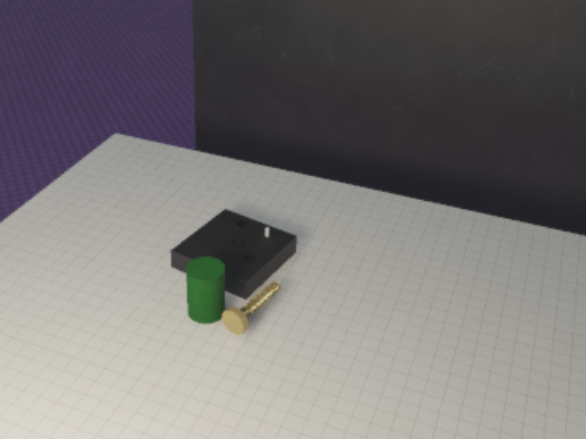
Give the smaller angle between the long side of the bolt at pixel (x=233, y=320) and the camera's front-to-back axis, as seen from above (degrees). 33
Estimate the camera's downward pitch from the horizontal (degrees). 33
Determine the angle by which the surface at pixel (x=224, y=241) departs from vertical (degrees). 90
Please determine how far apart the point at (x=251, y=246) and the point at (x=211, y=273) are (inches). 4.2
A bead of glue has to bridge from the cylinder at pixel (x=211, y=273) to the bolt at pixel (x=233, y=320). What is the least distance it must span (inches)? 0.4
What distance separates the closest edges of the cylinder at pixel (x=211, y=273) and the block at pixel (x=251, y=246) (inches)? 0.8
